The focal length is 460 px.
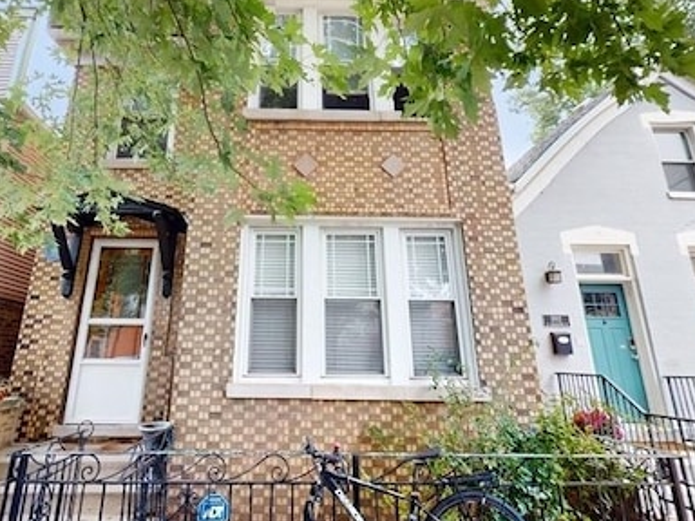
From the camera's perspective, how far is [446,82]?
2.22 m

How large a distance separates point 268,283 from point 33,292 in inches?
126

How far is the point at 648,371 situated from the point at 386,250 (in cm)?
496

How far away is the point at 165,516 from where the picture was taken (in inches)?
154

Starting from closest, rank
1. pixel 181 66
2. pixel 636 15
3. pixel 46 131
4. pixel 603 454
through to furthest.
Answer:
pixel 636 15
pixel 181 66
pixel 46 131
pixel 603 454

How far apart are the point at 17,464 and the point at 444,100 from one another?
3.34 m

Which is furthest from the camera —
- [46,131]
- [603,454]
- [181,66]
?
[603,454]

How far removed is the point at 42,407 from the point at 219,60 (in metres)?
5.28

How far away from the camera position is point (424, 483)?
3548 millimetres

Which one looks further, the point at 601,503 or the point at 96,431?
the point at 96,431

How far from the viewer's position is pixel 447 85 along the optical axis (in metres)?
2.23

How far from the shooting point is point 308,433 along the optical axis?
5.02m

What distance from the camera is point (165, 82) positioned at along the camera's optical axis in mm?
3191

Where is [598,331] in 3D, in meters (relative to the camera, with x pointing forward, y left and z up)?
(8.04, -3.82, -1.05)

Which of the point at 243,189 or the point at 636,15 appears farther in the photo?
the point at 243,189

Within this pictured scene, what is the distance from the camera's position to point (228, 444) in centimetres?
487

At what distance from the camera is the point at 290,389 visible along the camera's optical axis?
5.05 meters

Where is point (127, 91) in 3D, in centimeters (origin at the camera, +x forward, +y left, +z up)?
(322, 171, 131)

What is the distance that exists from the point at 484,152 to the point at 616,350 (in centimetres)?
413

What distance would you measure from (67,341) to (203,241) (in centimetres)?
227

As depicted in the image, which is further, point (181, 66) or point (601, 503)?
point (601, 503)

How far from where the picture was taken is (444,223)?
18.9 feet

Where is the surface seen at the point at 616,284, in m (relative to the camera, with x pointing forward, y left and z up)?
(8.25, -4.24, -0.32)
